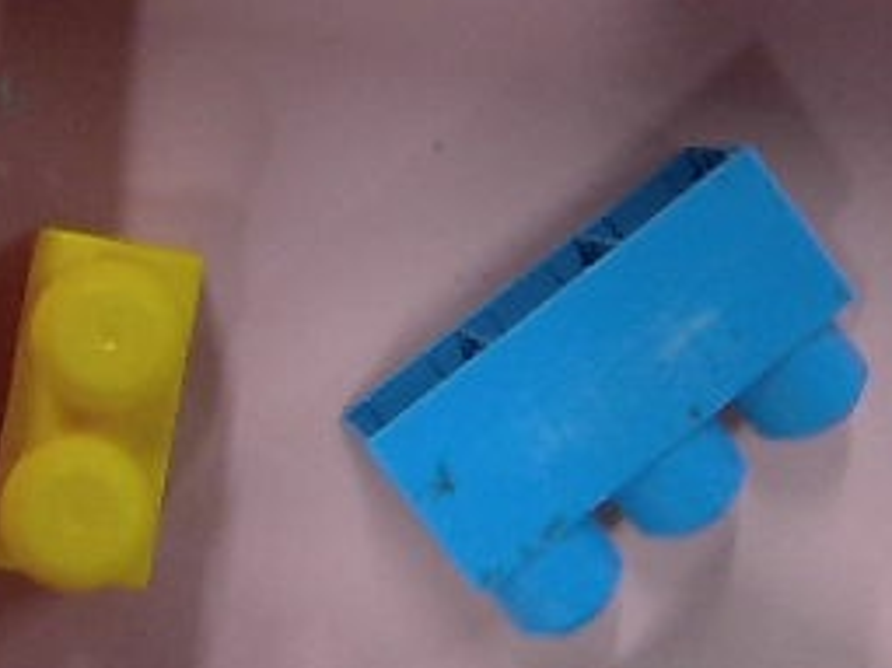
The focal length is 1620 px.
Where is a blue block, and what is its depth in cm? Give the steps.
Position in the image: (575, 396)
Edge pixels: (439, 537), (815, 245)
Size in pixels = √((815 − 439)² + (537 − 245)²) = 476 px
Physical size ≈ 9.3 cm
Depth = focal length × physical size / size in pixels = 1620 × 9.3 / 476 = 31.7 cm
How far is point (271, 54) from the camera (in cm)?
33.9
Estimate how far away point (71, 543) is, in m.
0.279
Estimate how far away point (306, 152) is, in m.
0.340
